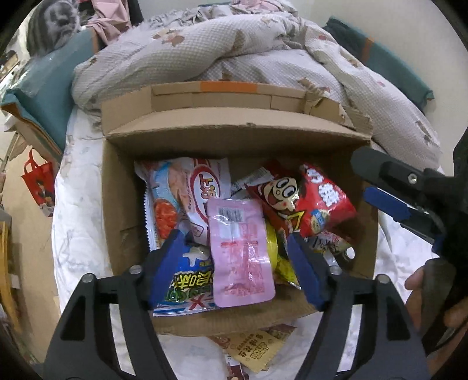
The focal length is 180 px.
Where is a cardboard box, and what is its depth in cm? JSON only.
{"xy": [252, 135], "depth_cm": 15.7}
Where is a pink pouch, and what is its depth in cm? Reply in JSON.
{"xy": [242, 277], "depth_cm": 15.2}
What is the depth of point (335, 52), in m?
0.351
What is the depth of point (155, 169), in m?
0.167
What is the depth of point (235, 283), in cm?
14.9
